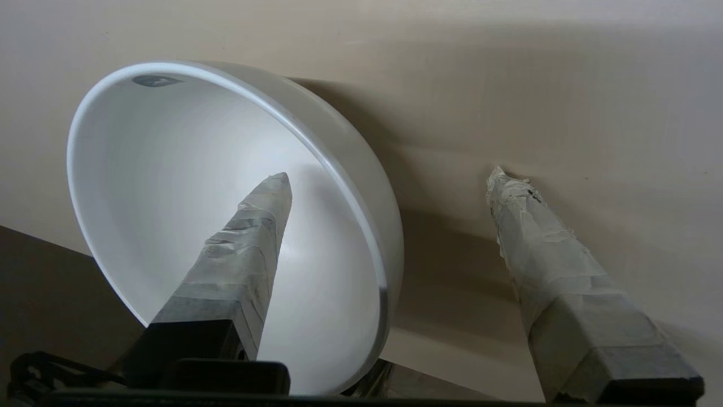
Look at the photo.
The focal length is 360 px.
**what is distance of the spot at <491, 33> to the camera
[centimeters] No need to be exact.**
12 cm.

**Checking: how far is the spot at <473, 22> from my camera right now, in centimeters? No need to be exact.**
12 cm.

